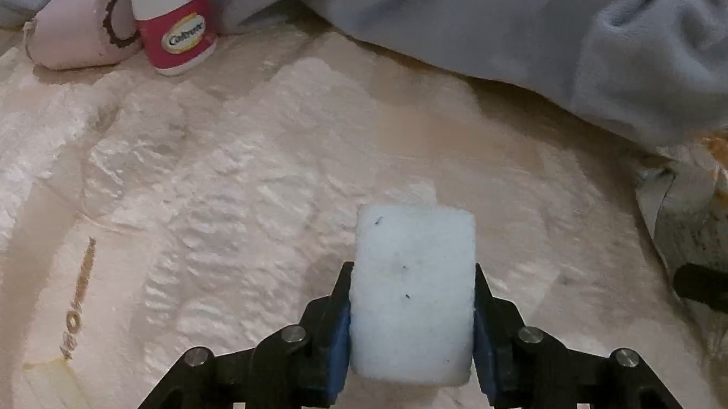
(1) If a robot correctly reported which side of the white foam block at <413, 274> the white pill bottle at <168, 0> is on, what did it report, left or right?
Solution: Left.
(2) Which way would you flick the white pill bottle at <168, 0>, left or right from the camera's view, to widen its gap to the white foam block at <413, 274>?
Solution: Left.
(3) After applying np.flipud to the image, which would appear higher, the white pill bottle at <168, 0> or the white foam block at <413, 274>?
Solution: The white foam block.
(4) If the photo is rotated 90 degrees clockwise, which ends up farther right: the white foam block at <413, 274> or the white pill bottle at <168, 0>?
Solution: The white pill bottle.
